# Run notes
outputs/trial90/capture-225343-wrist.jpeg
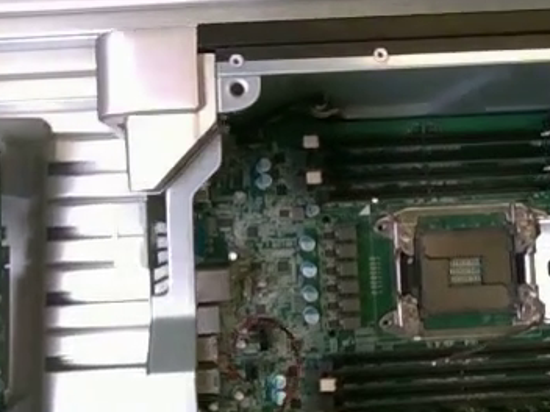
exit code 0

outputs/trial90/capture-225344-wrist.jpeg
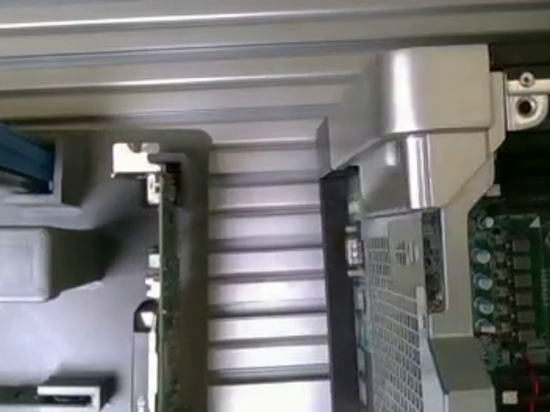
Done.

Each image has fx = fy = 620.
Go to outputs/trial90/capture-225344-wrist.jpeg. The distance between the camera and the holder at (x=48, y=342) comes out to 36.0 cm.
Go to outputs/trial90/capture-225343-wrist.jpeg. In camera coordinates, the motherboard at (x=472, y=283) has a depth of 36.3 cm.
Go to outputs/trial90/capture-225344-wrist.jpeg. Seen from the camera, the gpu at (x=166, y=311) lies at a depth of 29.9 cm.
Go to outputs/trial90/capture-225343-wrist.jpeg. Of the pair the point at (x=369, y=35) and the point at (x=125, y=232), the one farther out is the point at (x=125, y=232).
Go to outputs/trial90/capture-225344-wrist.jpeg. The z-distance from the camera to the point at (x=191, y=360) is 36.6 cm.
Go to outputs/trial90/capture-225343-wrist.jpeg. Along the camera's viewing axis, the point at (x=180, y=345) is 21.2 cm out.
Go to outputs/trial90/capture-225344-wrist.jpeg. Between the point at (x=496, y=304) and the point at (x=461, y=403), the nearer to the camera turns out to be the point at (x=461, y=403).
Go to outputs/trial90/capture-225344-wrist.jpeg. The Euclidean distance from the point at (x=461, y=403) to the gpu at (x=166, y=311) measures 14.8 cm.
